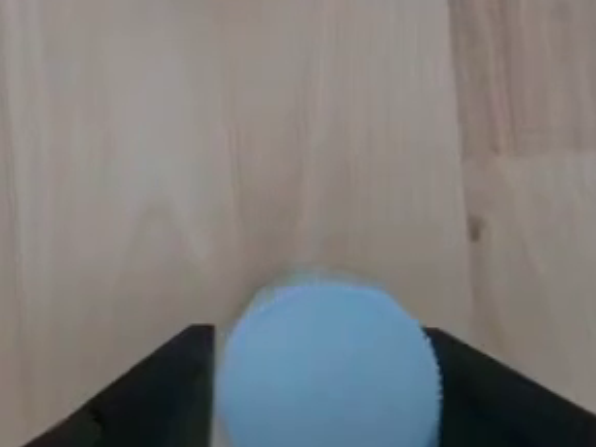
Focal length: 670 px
**Question:** depth of the point at (479, 400)
**Answer:** ~7.8 centimetres

**Question:** depth of the point at (271, 118)
**Answer:** ~13.9 centimetres

**Question:** depth of the point at (174, 388)
**Answer:** ~7.5 centimetres

**Question:** depth of the point at (345, 433)
**Answer:** ~7.6 centimetres

**Question:** depth of the point at (9, 151)
**Answer:** ~13.6 centimetres

**Question:** depth of the point at (432, 1)
**Answer:** ~14.0 centimetres

**Question:** Can you tell how far the point at (201, 89) is from the camera?
**Answer:** ~13.8 centimetres

**Question:** Can you measure the point at (271, 118) to the point at (201, 89)?
**Answer:** ~1.6 centimetres

